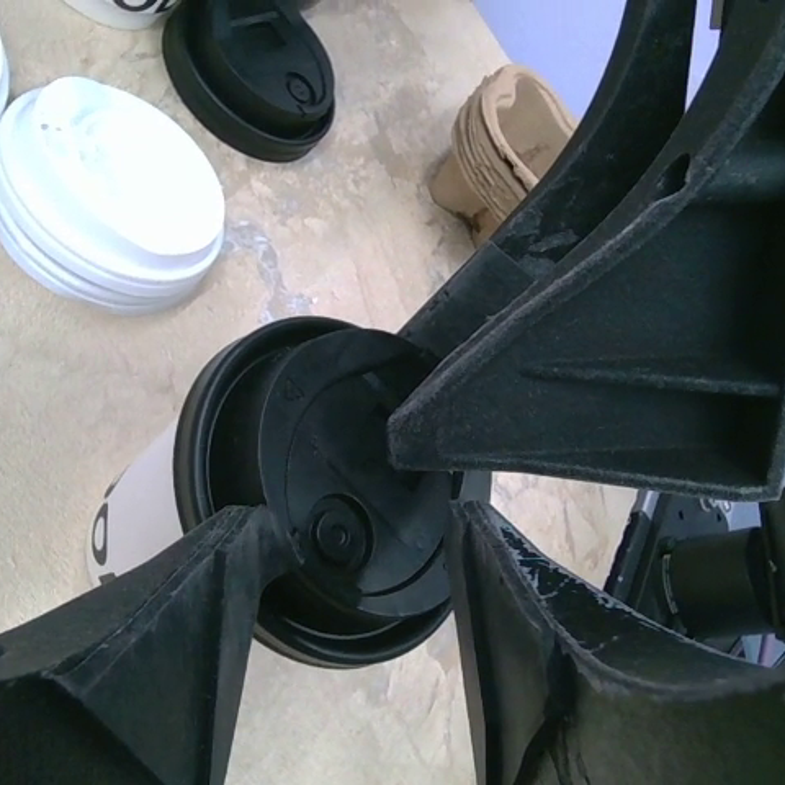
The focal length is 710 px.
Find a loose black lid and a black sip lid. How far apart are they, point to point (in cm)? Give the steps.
Loose black lid: at (254, 74), depth ≈ 32.1 cm
Black sip lid: at (319, 475), depth ≈ 15.8 cm
Gap in the image plane ≈ 17.3 cm
Depth gap = 32.1 - 15.8 = 16.3 cm
Total distance = √(gap in the image plane² + depth gap²) = √(17.3² + 16.3²) = 23.8 cm
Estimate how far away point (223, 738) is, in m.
0.117
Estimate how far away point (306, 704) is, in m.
0.272
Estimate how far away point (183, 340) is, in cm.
28.6
